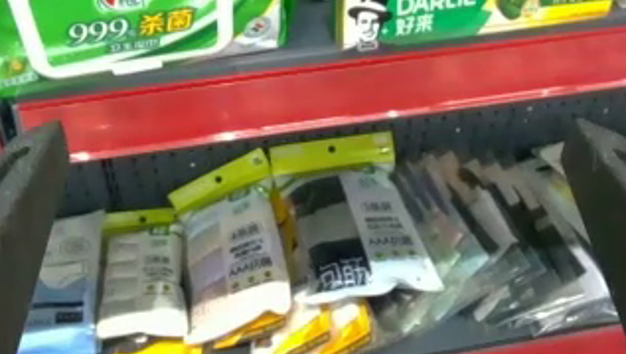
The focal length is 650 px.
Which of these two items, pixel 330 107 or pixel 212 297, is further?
pixel 212 297

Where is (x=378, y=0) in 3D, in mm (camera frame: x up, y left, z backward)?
(108, -39, -398)

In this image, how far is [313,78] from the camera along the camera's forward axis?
0.425m

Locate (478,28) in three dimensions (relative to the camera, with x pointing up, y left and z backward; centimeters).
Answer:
(9.7, -10.8, -43.1)

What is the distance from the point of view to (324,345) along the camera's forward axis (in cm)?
84.0

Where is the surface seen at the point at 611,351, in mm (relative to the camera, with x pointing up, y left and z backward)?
(-305, -521, -1179)

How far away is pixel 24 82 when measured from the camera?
0.371 metres

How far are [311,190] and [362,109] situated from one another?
469 millimetres

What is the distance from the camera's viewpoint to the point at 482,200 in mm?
1068

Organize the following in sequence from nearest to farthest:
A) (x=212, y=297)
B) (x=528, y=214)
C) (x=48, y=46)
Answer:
(x=48, y=46), (x=212, y=297), (x=528, y=214)

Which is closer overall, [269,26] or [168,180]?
[269,26]

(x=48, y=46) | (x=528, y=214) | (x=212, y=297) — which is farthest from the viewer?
(x=528, y=214)

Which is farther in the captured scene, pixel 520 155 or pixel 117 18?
pixel 520 155

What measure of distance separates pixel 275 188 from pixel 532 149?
0.447 metres

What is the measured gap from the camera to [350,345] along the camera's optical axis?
85.2 centimetres

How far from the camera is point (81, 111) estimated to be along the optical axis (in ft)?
1.281

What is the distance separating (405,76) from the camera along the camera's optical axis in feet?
1.447

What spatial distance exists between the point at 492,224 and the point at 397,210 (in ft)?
0.746

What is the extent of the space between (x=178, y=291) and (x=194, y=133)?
1.431ft

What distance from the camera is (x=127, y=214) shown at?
864 millimetres

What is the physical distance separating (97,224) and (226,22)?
1.722 feet

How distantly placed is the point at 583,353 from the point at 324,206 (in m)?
0.577

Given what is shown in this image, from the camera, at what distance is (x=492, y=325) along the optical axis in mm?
1035
